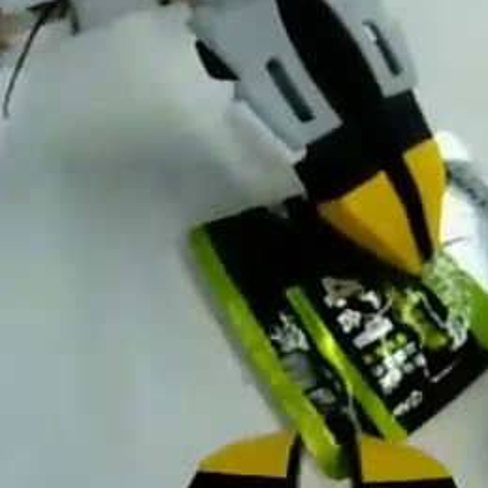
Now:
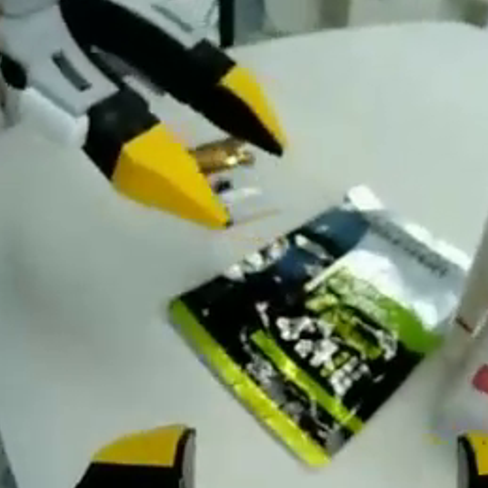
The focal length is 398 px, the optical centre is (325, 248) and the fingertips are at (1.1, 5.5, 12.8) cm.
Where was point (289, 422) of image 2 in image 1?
[312, 413]
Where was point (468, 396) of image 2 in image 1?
out of view
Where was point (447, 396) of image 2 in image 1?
out of view
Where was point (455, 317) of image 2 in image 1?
out of view
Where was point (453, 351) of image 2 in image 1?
out of view
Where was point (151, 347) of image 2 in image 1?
[158, 284]
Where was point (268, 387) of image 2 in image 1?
[295, 362]
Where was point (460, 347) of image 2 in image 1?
out of view
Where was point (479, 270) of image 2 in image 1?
out of view
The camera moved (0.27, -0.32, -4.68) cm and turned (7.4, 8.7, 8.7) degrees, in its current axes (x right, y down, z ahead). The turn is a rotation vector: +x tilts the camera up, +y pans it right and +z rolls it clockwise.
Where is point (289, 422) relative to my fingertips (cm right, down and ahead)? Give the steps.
In image 1: (312, 413)
Lens distortion: large, but it has little effect on this depth
Without the rotation = (312, 413) rotated by (-7.4, -8.7, -8.7) degrees = (279, 484)
Shift in y = 484 - 422 = 62 px
Pixels from centre = 484 - 248 = 236 px
Depth = (focal length * move down - pixels from centre * move ahead) / shift = (398 * (-0.32) - 236 * (-4.68)) / 62 = (-127.36 - (-1104.48)) / 62 = 977.12 / 62 = 15.8 cm
Right of the camera ≈ -1.6 cm
Down from the camera ≈ 7.4 cm
Offset = (right, down, depth) - fingertips = (-1.6, 7.4, 15.8) - (1.1, 5.5, 12.8) = (-2.7, 1.9, 3.0) cm
Between the fingers? no
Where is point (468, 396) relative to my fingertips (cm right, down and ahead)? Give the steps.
In image 1: out of view, so can't triangulate
Depth ≈ 13.7 cm
Right of the camera ≈ 5.4 cm
Down from the camera ≈ 5.6 cm
Offset = (right, down, depth) - fingertips = (5.4, 5.6, 13.7) - (1.1, 5.5, 12.8) = (4.3, 0.1, 0.9) cm
Between the fingers? maybe
